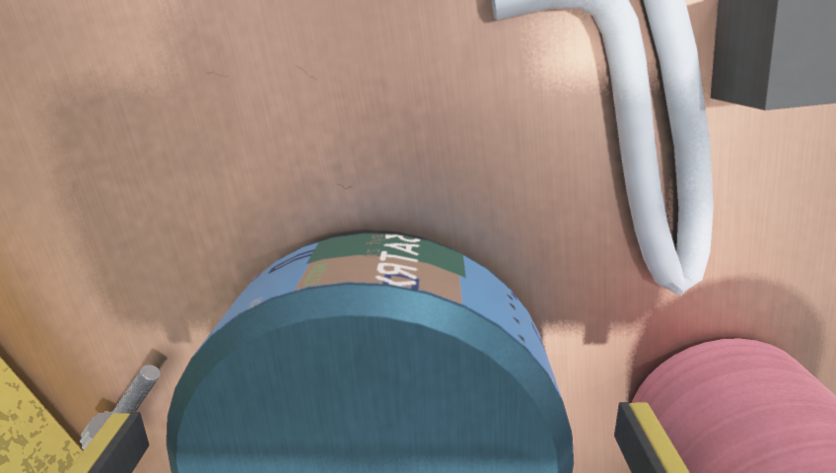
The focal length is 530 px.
> which one closer to gripper, the bolt or the can at x=371, y=371?
the can
> Which is nearer the fingertip pads, the surface at x=344, y=68 or the cube at x=775, y=53?
the surface at x=344, y=68
> Align with the surface at x=132, y=284: left or right?
left
